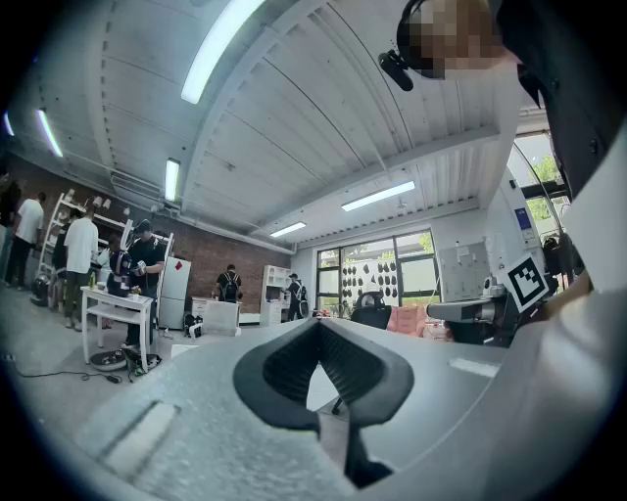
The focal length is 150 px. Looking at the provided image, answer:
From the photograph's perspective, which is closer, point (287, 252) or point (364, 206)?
point (364, 206)

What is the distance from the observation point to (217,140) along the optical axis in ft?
4.96

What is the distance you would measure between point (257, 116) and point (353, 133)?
45.00 inches

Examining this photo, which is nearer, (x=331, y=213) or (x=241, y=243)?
(x=331, y=213)

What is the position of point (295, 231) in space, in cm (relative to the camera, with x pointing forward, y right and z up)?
(439.8, -64.0, 41.4)

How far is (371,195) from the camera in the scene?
2086 millimetres

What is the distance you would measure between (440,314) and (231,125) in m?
2.31

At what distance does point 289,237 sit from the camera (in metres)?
4.89

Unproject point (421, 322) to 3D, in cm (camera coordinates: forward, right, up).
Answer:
(198.8, 174.1, -128.7)

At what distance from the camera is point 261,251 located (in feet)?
15.53

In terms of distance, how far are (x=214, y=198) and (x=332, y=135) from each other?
8.788 feet

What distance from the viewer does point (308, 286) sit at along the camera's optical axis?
4795 mm

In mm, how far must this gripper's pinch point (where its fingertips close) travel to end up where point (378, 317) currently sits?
1308

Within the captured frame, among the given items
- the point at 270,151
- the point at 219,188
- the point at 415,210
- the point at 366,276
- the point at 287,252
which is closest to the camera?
the point at 270,151

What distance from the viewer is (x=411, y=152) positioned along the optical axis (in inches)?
62.13

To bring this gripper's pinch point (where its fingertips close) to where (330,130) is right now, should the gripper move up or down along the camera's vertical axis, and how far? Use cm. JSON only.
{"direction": "up", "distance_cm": 141.9}

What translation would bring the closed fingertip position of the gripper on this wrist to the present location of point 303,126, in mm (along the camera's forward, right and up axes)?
(1346, -166, 1442)

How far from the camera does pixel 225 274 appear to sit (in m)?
3.01

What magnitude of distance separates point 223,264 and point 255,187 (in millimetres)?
2511

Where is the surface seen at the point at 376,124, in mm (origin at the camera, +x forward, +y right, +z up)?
(1370, 697, 1405)

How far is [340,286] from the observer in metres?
4.34

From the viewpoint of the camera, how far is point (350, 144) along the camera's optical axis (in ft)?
5.44

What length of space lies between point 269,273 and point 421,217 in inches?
177.05

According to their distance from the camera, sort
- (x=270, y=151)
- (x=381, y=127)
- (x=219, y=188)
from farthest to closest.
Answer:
1. (x=219, y=188)
2. (x=270, y=151)
3. (x=381, y=127)

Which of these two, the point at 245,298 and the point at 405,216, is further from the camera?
the point at 245,298

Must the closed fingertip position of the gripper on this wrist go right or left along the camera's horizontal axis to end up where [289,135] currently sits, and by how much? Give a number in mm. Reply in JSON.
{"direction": "left", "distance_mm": 344}

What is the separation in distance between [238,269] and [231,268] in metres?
0.83
